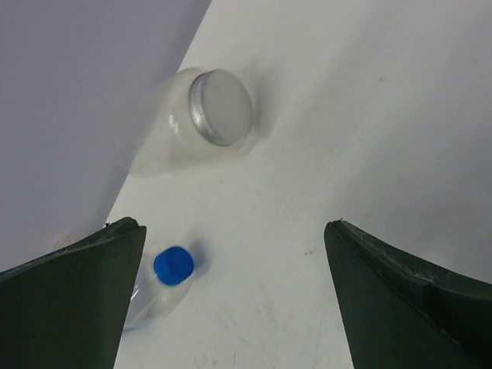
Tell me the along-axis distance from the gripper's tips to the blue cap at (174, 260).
4.4 cm

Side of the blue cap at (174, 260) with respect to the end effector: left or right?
left

